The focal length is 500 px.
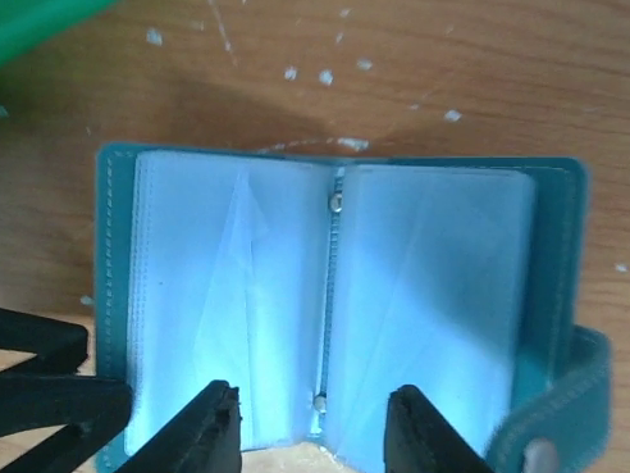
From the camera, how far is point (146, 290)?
0.15 meters

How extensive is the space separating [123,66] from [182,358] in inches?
4.24

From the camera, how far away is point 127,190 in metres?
0.14

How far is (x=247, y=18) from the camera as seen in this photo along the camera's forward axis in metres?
0.17

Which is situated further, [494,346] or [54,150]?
[54,150]

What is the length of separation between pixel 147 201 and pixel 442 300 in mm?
86

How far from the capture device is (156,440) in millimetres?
67

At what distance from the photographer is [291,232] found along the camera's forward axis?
0.515 feet

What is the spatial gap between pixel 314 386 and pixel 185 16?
0.14 m

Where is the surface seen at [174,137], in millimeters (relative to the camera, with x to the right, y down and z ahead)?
(-51, -36, 182)

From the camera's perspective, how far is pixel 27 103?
18.8 cm

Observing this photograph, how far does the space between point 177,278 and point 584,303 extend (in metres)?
0.13

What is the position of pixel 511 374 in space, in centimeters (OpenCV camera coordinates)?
(4.8, 3.3, 12.1)

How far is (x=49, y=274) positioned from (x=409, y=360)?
0.14 metres

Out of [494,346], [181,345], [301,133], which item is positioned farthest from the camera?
[301,133]

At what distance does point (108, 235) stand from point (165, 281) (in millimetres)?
21

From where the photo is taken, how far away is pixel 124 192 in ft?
0.47

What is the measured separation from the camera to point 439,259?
0.13 metres

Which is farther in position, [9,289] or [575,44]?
[9,289]

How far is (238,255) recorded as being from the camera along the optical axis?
0.495 feet

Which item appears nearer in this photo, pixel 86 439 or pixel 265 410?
pixel 86 439

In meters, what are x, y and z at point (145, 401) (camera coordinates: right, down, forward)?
(-0.051, 0.050, 0.151)

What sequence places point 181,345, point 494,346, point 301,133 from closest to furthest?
point 494,346, point 181,345, point 301,133
